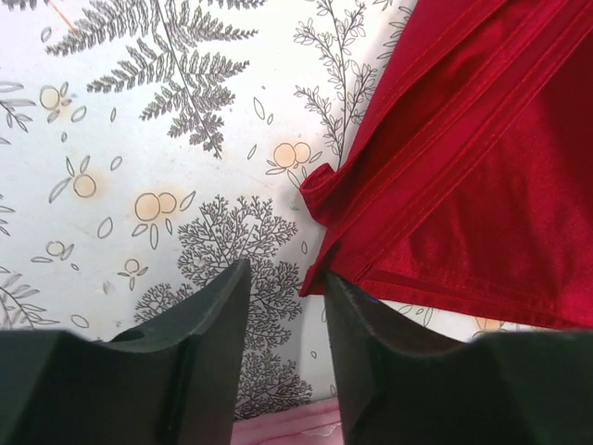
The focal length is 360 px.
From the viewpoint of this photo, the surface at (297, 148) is sixteen centimetres away.
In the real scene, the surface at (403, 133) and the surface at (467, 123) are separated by two centimetres, point to point.
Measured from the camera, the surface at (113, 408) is four centimetres away.
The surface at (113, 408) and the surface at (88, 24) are fourteen centimetres apart.
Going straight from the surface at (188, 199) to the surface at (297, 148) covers five centimetres.
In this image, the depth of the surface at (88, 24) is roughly thirteen centimetres.
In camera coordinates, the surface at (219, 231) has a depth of fifteen centimetres.
